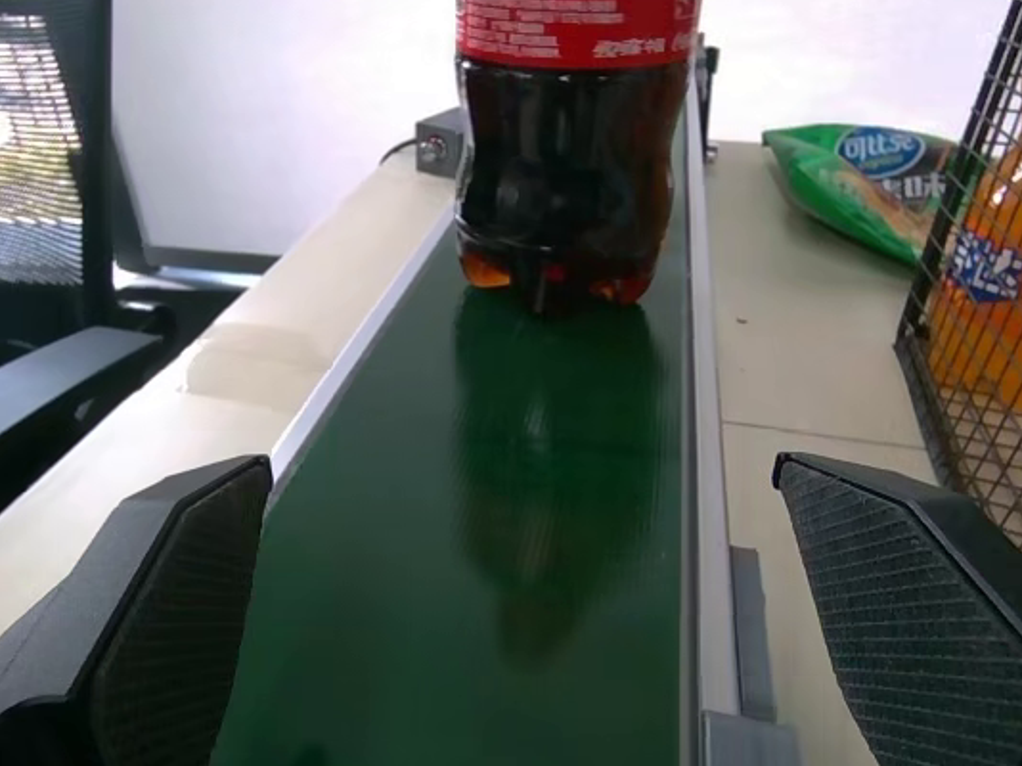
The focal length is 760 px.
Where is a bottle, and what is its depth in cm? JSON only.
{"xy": [577, 31], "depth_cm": 17.1}
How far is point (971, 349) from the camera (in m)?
0.283
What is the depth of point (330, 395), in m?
0.177
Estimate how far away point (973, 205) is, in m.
0.281
